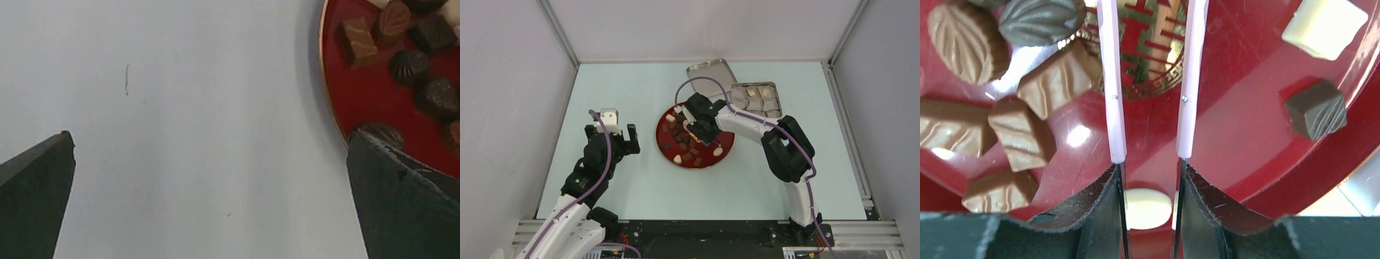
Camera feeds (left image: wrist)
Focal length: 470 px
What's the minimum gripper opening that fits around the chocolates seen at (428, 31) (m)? My estimate is 0.028 m.
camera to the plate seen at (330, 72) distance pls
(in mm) The depth is 350 mm.
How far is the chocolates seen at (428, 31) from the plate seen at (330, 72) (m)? I get 0.080 m.
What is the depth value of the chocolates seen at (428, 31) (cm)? The depth is 35.1 cm.
